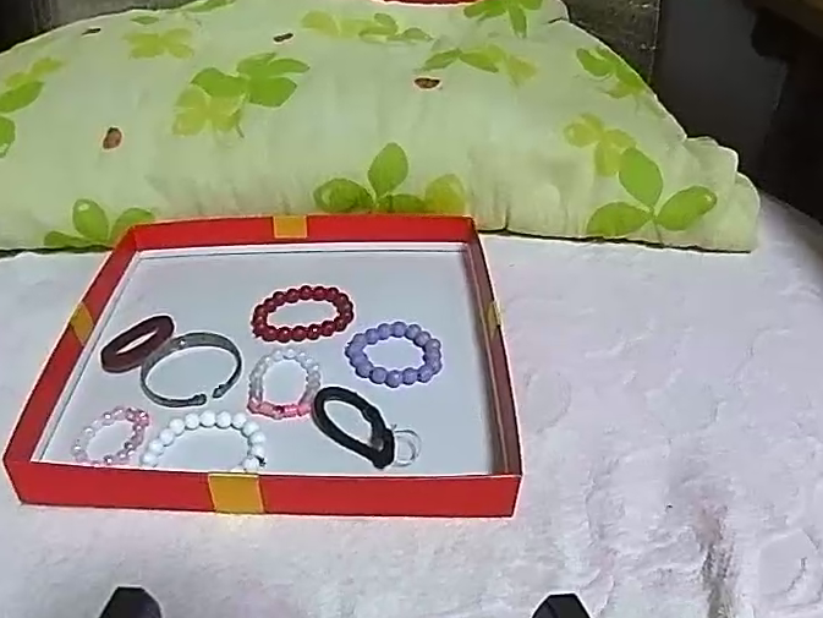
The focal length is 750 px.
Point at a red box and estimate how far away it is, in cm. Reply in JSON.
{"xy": [36, 480], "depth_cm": 36.9}
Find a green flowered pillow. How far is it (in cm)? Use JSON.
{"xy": [253, 98], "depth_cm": 57.1}
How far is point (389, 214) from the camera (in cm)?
55.6
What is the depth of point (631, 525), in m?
0.364
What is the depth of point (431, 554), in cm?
35.4
